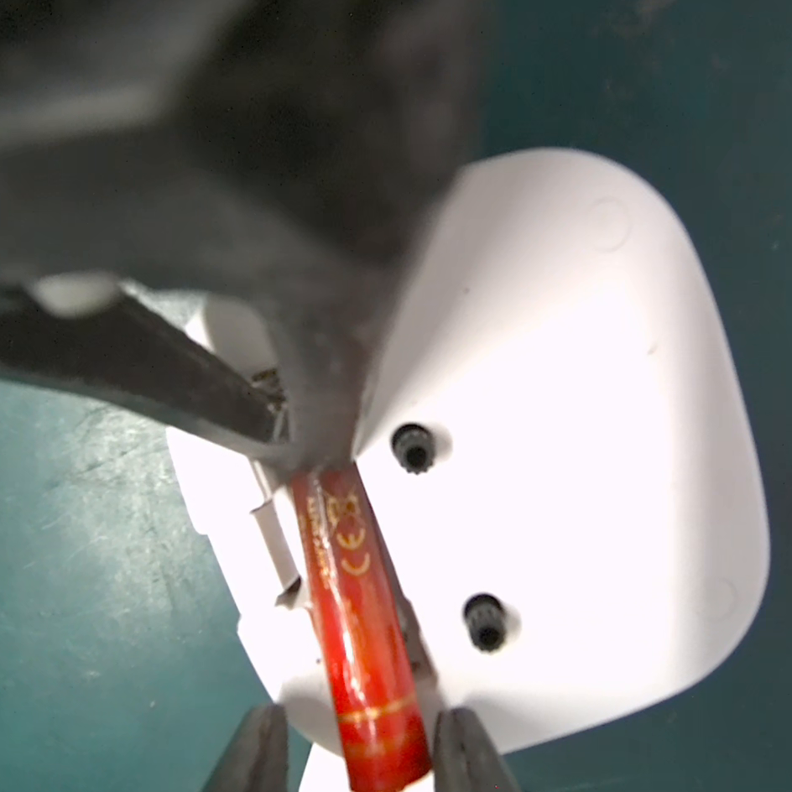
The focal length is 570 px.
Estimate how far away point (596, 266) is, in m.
0.090
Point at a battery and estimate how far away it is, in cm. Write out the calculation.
Pixel: (351, 611)
Endpoints: (319, 641), (399, 623)
Apparent size = √((399 − 319)² + (641 − 623)²) = 82 px
True size ≈ 1.3 cm
Distance from the camera = focal length × true size ÷ apparent size = 570 × 1.3 ÷ 82 = 9.0 cm
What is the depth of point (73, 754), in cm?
15.4
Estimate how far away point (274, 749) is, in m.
0.087
